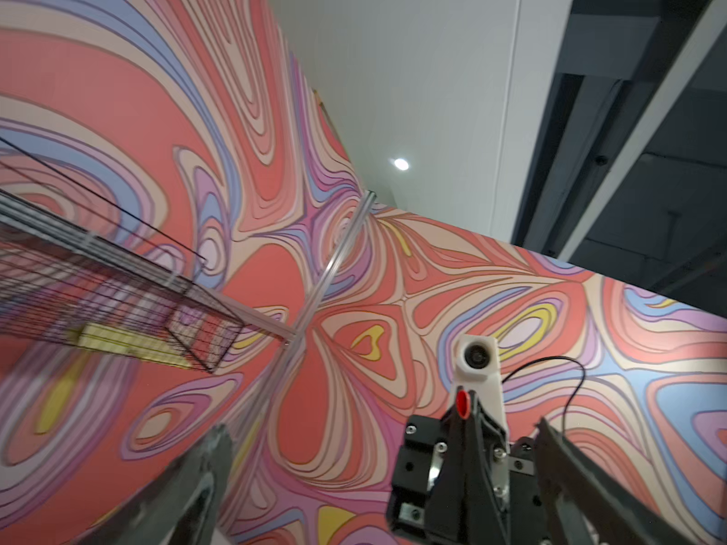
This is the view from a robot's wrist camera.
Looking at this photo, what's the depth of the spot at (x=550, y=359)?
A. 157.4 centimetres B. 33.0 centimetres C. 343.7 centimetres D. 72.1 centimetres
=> D. 72.1 centimetres
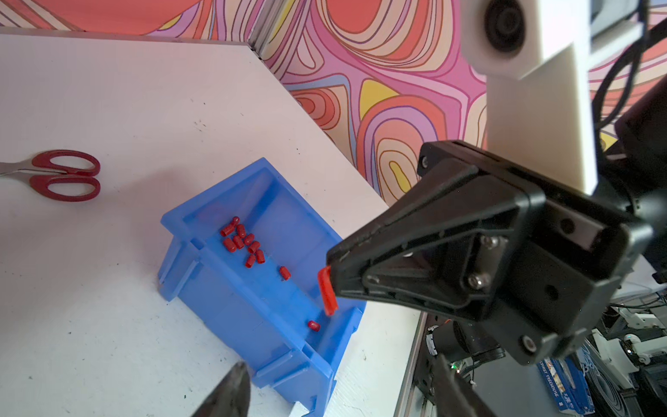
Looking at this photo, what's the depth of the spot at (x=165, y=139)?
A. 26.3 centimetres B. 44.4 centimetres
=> B. 44.4 centimetres
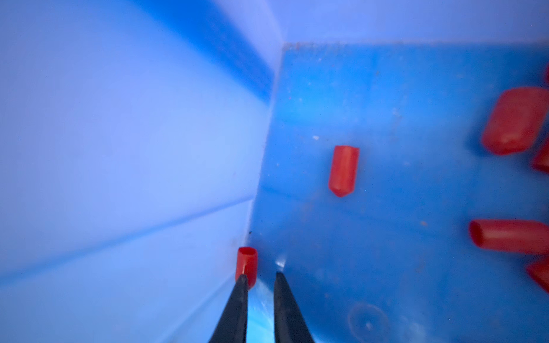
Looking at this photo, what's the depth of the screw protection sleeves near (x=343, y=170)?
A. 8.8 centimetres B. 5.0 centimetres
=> A. 8.8 centimetres
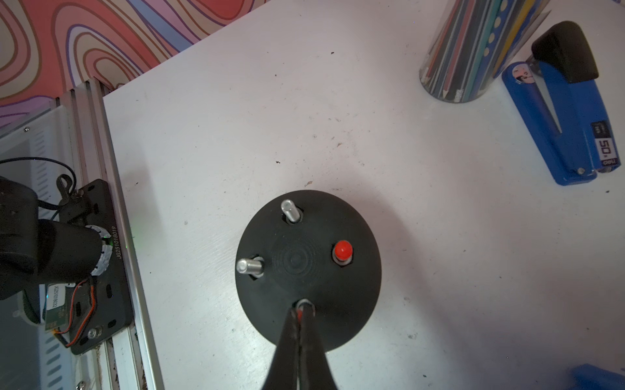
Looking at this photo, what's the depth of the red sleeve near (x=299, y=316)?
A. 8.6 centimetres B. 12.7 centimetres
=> A. 8.6 centimetres
